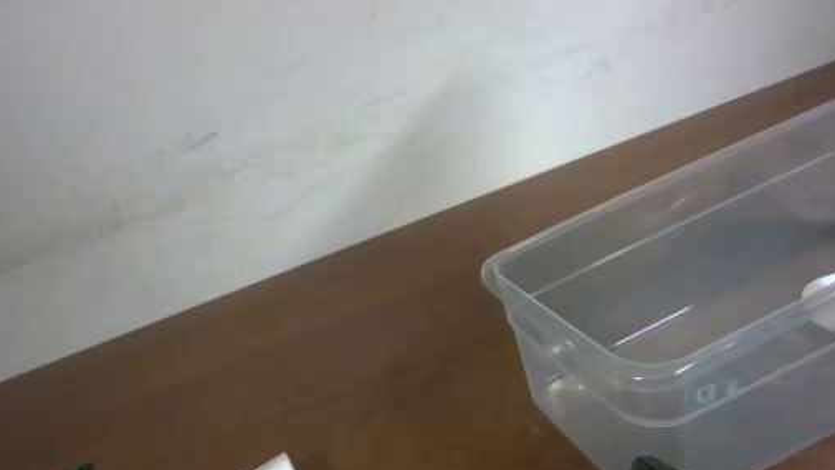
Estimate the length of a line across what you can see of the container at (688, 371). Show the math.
Actual size ≈ 16.0 cm
Edge pixels: (683, 169), (807, 444)
Size in pixels = √((807 − 683)² + (444 − 169)²) = 302 px
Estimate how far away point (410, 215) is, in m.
0.634
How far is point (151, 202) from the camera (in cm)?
56.8
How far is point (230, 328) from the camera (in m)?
0.556
